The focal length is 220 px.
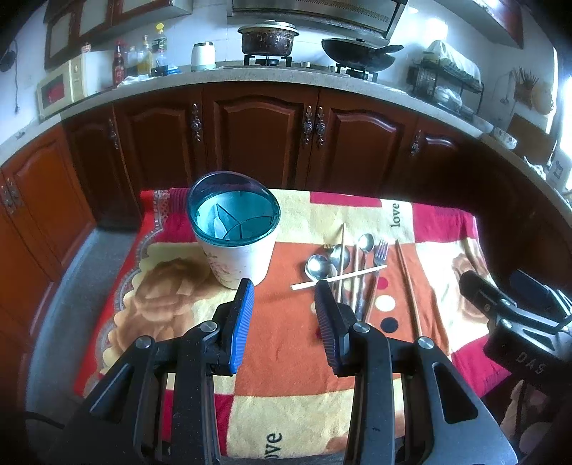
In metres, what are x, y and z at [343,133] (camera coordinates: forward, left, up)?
(0.716, -0.219, 0.365)

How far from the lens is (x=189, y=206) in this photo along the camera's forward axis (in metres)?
0.260

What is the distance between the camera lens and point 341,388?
22.6cm

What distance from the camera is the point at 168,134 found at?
697 mm

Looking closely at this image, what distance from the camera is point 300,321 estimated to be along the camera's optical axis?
0.299m

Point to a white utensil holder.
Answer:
(238, 236)

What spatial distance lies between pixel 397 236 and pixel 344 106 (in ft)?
1.621

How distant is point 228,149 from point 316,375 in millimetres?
762

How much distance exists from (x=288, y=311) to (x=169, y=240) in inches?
10.43

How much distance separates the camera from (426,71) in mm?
799

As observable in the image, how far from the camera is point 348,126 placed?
698mm

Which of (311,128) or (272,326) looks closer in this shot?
(272,326)

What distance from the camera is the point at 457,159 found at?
0.734 m

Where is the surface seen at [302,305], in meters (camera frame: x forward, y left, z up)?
(0.319, -0.031, -0.106)

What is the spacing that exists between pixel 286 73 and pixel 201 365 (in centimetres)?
74.0

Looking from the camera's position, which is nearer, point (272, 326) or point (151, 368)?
point (151, 368)

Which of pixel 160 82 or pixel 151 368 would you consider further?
pixel 160 82

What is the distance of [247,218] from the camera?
0.329 m
